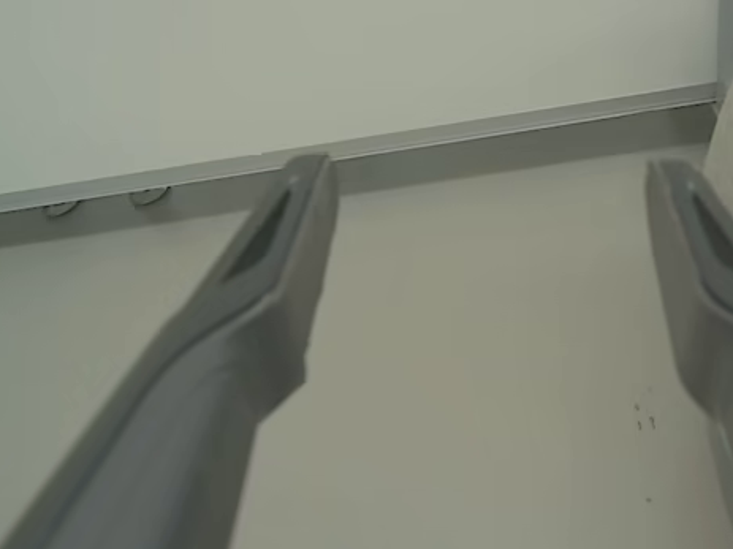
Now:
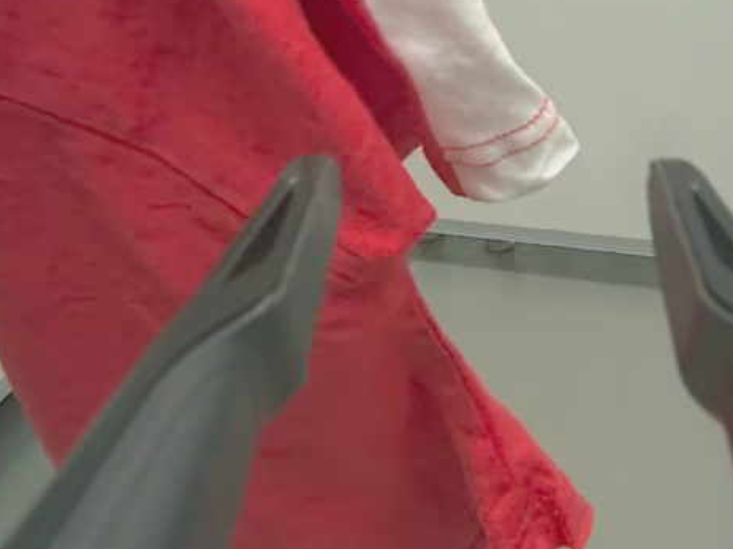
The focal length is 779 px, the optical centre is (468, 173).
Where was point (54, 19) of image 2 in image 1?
out of view
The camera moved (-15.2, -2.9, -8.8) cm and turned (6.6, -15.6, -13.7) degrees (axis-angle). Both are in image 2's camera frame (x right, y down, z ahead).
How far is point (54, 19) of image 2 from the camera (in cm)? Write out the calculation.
Match in image 1: out of view, so can't triangulate
Depth ≈ 14.9 cm
